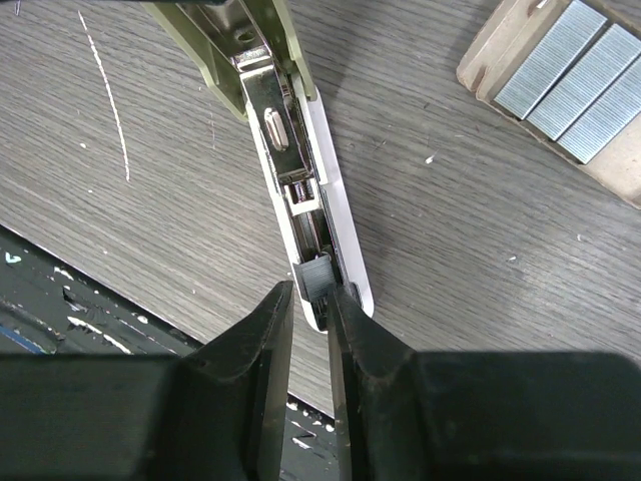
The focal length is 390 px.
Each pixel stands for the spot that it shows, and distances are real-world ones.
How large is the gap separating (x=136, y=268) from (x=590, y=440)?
20.9 centimetres

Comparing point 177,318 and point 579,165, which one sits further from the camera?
point 177,318

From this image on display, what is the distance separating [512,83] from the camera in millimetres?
131

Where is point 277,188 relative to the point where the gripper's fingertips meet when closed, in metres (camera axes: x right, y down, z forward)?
(-0.011, -0.038, -0.009)

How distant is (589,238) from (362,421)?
126 mm

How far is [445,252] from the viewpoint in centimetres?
15.8

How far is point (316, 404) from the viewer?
191mm

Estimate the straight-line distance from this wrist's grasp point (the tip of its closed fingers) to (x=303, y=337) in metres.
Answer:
0.044

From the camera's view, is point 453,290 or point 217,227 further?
point 217,227

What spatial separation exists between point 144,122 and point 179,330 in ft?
0.346

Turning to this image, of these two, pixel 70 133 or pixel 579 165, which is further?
pixel 70 133

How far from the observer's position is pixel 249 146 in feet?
0.564

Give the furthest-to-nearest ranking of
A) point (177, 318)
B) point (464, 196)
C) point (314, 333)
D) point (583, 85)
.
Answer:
point (177, 318), point (314, 333), point (464, 196), point (583, 85)

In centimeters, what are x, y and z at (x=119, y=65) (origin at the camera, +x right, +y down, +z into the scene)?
(-9.1, -8.4, 18.2)

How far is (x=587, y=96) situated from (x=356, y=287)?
10.1cm

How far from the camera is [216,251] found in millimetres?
189

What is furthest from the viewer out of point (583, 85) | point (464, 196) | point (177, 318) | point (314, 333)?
point (177, 318)

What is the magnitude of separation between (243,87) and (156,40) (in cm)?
8.6

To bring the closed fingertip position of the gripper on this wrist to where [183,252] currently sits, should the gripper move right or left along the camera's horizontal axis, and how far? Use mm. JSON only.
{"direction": "left", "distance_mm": 63}

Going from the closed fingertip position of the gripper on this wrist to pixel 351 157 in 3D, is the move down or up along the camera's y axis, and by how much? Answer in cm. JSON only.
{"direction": "up", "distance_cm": 5.3}

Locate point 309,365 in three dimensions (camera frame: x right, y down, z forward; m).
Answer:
(-0.002, 0.057, 0.187)

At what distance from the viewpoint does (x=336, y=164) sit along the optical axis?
0.495ft

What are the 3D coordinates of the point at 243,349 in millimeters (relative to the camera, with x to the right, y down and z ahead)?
(-15, 22, 84)

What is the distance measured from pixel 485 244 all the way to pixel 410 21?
8.8cm

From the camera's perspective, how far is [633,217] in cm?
13.6

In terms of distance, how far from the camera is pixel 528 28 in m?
0.130

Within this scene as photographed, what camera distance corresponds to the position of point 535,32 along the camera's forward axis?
129mm
